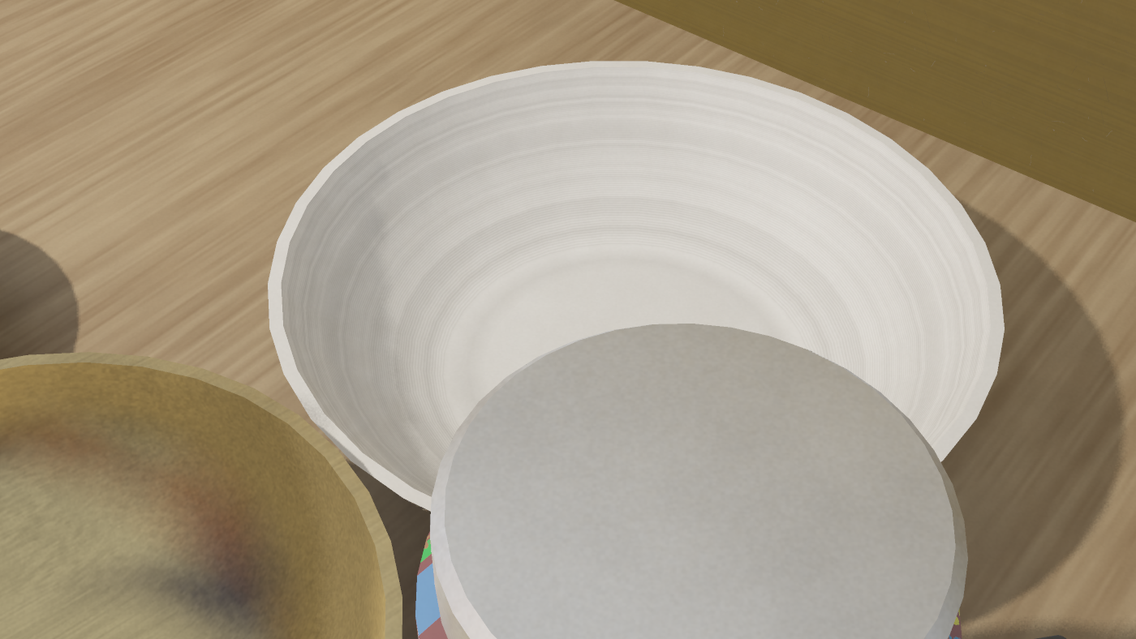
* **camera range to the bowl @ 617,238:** 0.37 m
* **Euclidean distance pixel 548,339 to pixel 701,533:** 0.17 m
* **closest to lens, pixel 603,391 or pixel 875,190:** pixel 603,391
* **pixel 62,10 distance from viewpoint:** 0.46 m
